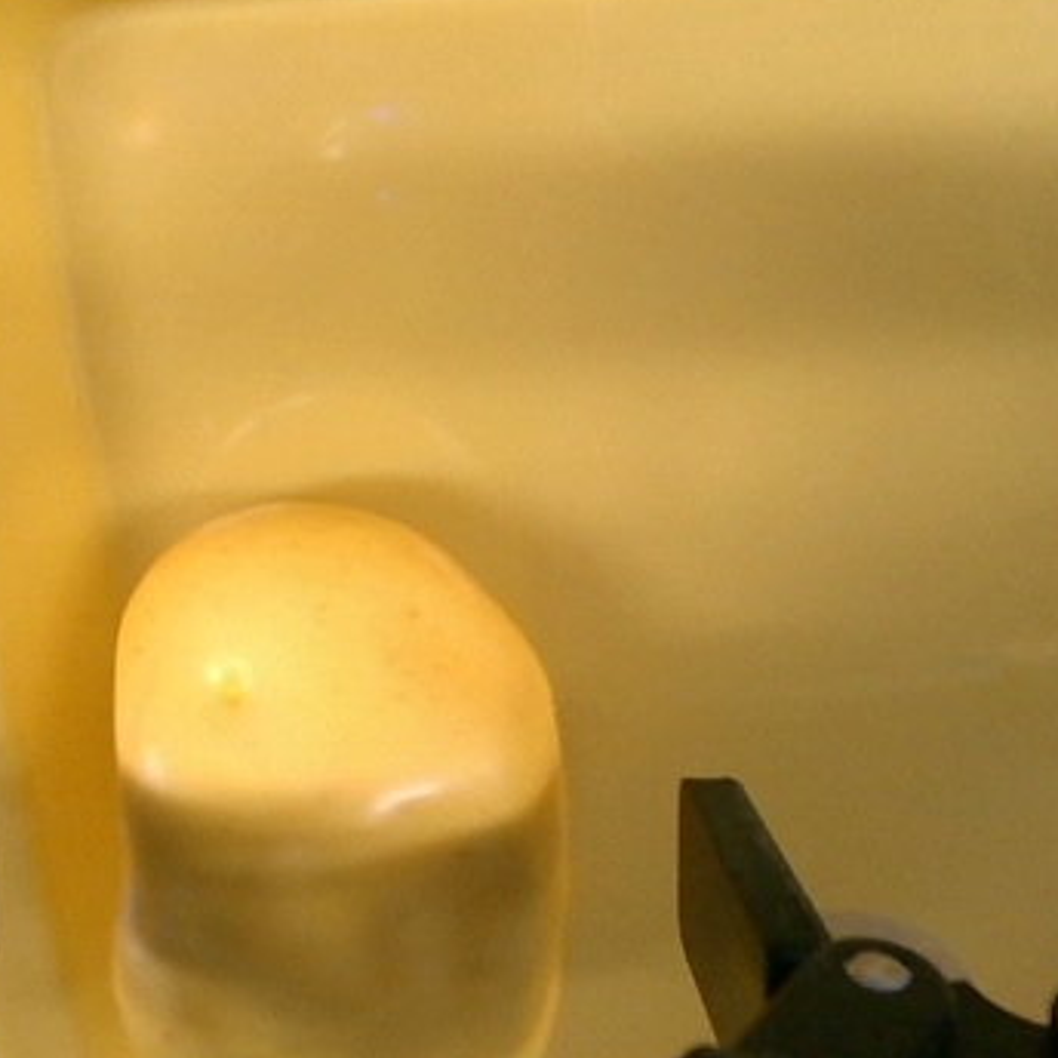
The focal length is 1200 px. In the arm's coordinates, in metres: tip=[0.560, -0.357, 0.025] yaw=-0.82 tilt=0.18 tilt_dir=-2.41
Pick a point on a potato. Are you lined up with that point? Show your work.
Potato: pixel (330, 847)
Spot straight below the gripper: (334, 860)
Error right in the image ≈ 0.001 m
Error up in the image ≈ 0.014 m
Image right, in the arm's axes = (cos(yaw), sin(yaw)) = (cos(-0.82), sin(-0.82)) = (0.682, -0.731)
Image up, in the arm's axes = (-sin(yaw), cos(yaw)) = (0.731, 0.682)
Move = error right × image right + error up × image up = 0.001 × (0.682, -0.731) + 0.014 × (0.731, 0.682) = (0.011, 0.009) m
New position = tip + move = (0.560, -0.357) + (0.011, 0.009) = (0.571, -0.348) m
Distance to move = √(0.011² + 0.009²) = 0.014 m
Lined up (within 0.02 m)? 0.014 < 0.02, so yes
